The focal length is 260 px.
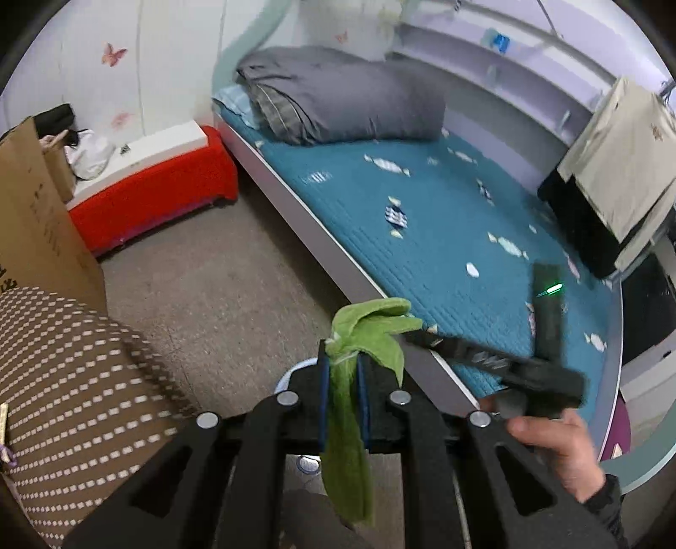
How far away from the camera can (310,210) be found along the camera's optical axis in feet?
2.18

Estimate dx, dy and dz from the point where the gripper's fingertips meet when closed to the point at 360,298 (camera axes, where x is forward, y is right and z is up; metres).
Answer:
(0.507, 0.052, -0.005)

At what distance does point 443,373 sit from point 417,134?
1.02m

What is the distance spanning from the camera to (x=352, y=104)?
2.503 feet

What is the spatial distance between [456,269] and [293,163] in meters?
0.57

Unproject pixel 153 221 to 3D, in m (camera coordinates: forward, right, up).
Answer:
(0.918, -0.828, 0.274)

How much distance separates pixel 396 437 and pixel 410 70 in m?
1.36

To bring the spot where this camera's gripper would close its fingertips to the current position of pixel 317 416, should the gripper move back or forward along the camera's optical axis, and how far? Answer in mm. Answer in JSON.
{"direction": "back", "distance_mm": 59}

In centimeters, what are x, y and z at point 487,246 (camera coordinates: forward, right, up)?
(69.3, 44.9, 11.0)

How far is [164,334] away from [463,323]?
0.94 m

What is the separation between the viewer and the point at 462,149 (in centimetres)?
115.4

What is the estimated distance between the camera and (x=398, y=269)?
570 millimetres

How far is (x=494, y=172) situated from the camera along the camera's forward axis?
1.08 m

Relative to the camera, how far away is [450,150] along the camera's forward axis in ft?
3.63

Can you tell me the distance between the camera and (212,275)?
37.49 inches

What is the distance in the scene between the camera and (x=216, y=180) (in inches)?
39.84

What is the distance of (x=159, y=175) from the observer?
2.607 ft

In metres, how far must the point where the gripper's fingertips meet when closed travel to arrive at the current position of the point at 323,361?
0.04

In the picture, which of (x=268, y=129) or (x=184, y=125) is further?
(x=184, y=125)

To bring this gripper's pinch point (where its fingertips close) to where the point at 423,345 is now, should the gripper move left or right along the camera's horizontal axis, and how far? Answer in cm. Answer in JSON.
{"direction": "right", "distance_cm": 6.7}

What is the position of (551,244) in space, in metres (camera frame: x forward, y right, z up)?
(0.820, 0.898, 0.160)

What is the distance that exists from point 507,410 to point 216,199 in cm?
128.9

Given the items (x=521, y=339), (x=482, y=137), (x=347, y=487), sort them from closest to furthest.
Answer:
1. (x=347, y=487)
2. (x=521, y=339)
3. (x=482, y=137)

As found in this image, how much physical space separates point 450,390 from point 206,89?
1532mm

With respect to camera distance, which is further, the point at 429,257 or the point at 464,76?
the point at 464,76

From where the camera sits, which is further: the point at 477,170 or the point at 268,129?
the point at 477,170

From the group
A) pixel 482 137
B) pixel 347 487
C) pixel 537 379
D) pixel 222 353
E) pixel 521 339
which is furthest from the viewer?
pixel 482 137
